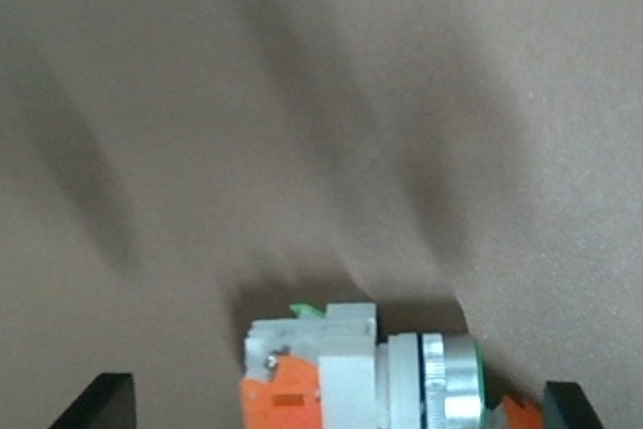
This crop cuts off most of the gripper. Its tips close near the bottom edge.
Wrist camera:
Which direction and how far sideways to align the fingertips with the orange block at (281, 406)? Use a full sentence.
The TCP must translate sideways to align with the orange block at (281, 406), by 0.6 inches to the left.

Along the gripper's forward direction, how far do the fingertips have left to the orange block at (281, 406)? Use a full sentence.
Along the tool axis, the orange block at (281, 406) sits beyond the tool tip by 0.4 inches.

